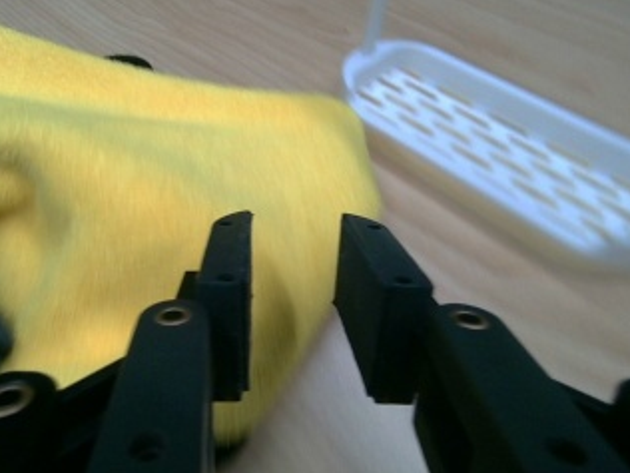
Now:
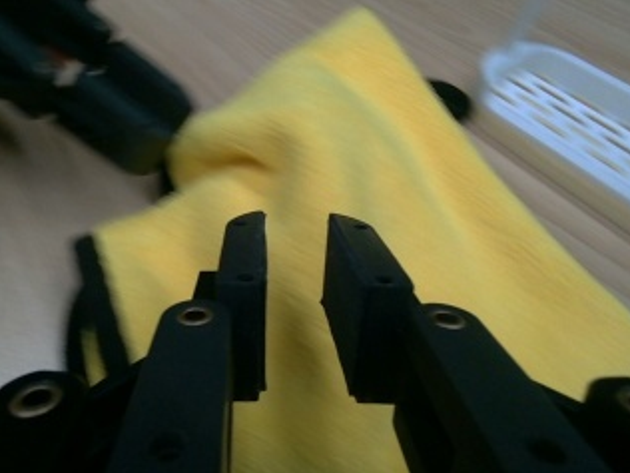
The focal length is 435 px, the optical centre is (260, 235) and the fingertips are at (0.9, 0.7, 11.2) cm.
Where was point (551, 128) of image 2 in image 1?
[417, 127]
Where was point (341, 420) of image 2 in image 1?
out of view
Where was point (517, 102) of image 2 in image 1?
[383, 103]
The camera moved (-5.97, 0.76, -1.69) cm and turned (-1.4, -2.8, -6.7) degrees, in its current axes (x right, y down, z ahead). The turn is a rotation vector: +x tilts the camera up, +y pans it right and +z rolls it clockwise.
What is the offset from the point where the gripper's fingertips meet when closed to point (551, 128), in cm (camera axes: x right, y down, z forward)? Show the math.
Match in image 1: (417, 127)
Lens distortion: small
With the camera's turn undone = (417, 127) rotated by (1.4, 2.8, 6.7) degrees = (455, 134)
Shift in x = 455 - 551 = -96 px
Pixels from centre = 455 - 260 = 195 px
Depth = (focal length * move right - pixels from centre * move ahead) / shift = (435 * (-5.97) - 195 * (-1.69)) / (-96) = (-2596.95 - (-329.55)) / (-96) = -2267.4 / (-96) = 23.6 cm
Right of the camera: about 16.0 cm
Down from the camera: about -5.8 cm
Offset = (right, down, depth) - fingertips = (16.0, -5.8, 23.6) - (0.9, 0.7, 11.2) = (15.1, -6.5, 12.4) cm
Between the fingers? no
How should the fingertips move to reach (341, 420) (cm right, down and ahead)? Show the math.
Match in image 1: out of view, so can't triangulate
Estimated depth: about 12.2 cm
Right of the camera = (x - centre x) * depth / focal length = (341 - 260) * 12.2 / 435 = 2.3 cm
Down from the camera = (y - centre y) * depth / focal length = (420 - 235) * 12.2 / 435 = 5.2 cm
Offset = (right, down, depth) - fingertips = (2.3, 5.2, 12.2) - (0.9, 0.7, 11.2) = (1.4, 4.5, 1.0) cm
Between the fingers? no
